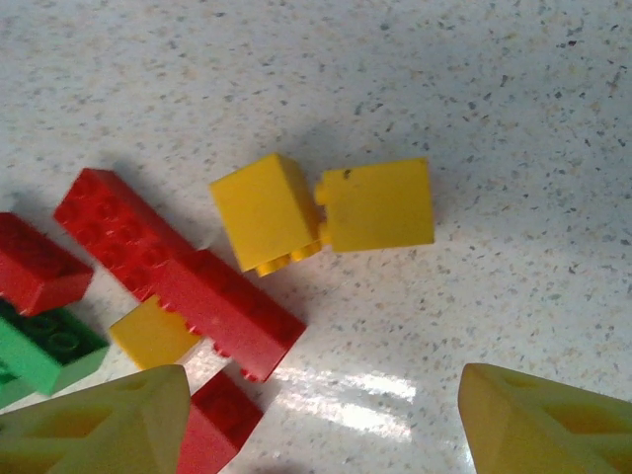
Would a rightward sideways sweep of the gripper, in the camera's view, be the direction that could clip the red lego @ (42, 276)?
no
To put the red lego @ (42, 276) dead centre, is aiming the camera a bit more to the left the correct fix?
yes
